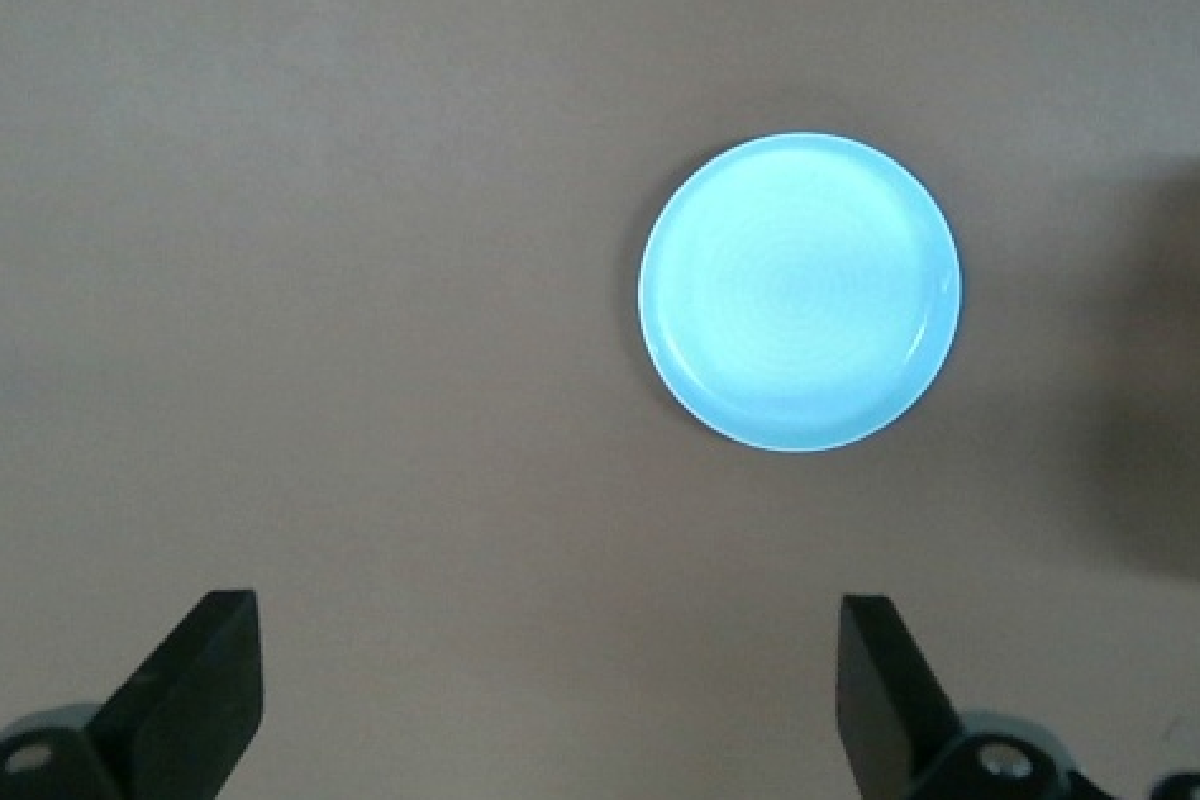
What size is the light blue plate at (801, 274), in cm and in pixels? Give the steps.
Real size ≈ 18.5 cm
Opposite edges: (686, 405), (912, 180)
Apparent size = √((912 − 686)² + (405 − 180)²) = 319 px
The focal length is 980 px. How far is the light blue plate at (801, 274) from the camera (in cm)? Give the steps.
Distance = focal length × real size / apparent size = 980 × 18.5 / 319 = 56.8 cm
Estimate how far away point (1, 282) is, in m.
0.593
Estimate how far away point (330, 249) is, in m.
0.588
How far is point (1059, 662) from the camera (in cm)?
60.5
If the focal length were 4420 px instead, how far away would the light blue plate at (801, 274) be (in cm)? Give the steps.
Distance = focal length × real size / apparent size = 4420 × 18.5 / 319 = 256.3 cm
